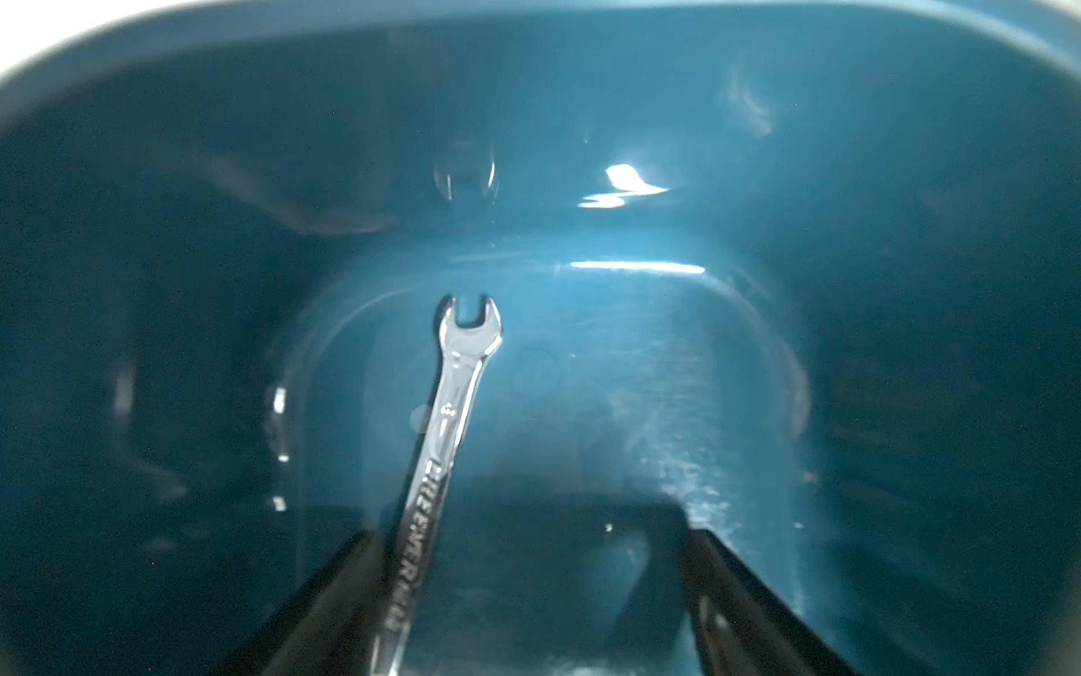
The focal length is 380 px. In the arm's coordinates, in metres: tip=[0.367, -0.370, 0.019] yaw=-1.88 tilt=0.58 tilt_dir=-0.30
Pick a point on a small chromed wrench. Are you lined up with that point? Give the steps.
Small chromed wrench: pixel (467, 346)
Spot straight below the gripper: (536, 546)
Error right in the picture ≈ -0.017 m
Error up in the picture ≈ 0.048 m
Picture right, in the arm's axes = (cos(yaw), sin(yaw)) = (cos(-1.88), sin(-1.88)) = (-0.304, -0.953)
Picture up, in the arm's axes = (-sin(yaw), cos(yaw)) = (0.953, -0.304)
Move = error right · picture right + error up · picture up = -0.017 · (-0.304, -0.953) + 0.048 · (0.953, -0.304) = (0.051, 0.002) m
New position = tip + move = (0.367, -0.370) + (0.051, 0.002) = (0.418, -0.368) m
Length of the move = √(0.051² + 0.002²) = 0.051 m
Lined up (within 0.02 m)? 0.051 ≥ 0.02, so no
